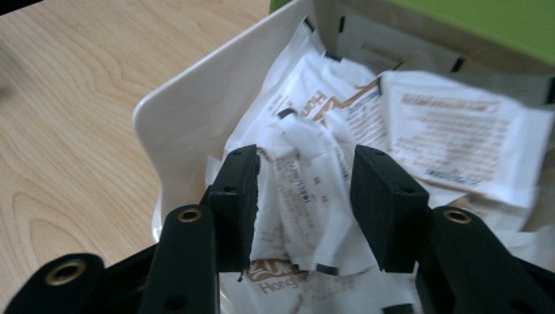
In this picture, how far from the camera is the white tray at (190, 98) (millimetres)?
113 millimetres

Tell me if the point at (123, 46) is farther away than the point at (499, 215). Yes or no?
yes

Need to know if the point at (231, 221) is further from the camera than the point at (350, 229). Yes or no?
no

